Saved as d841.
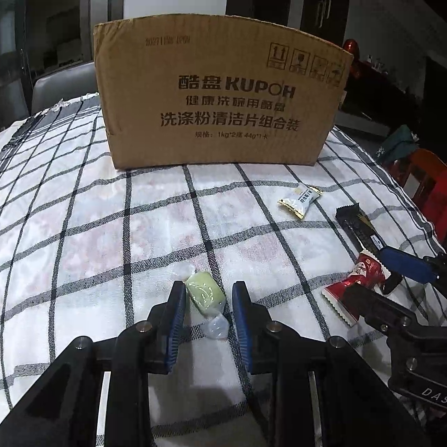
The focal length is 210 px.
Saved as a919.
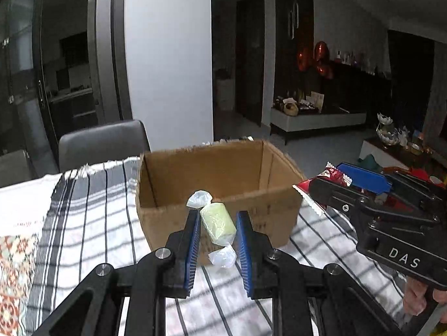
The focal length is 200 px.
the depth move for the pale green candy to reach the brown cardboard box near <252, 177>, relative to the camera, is farther
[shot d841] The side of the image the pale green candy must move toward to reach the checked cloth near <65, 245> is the left.
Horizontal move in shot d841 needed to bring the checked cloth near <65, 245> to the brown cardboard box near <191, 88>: right.
